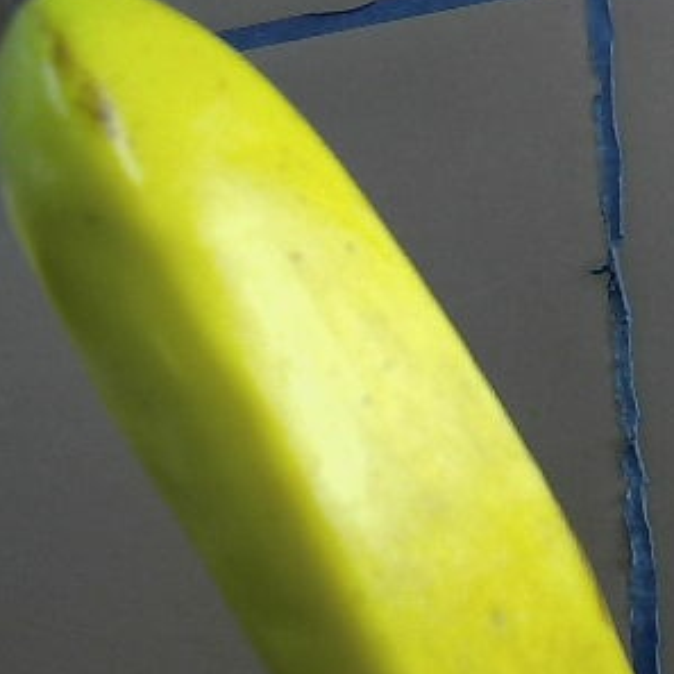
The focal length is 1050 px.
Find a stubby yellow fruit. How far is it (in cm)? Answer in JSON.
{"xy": [325, 436], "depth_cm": 9.9}
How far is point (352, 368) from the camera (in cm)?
10.4
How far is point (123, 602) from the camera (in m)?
0.414
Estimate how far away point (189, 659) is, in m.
0.403
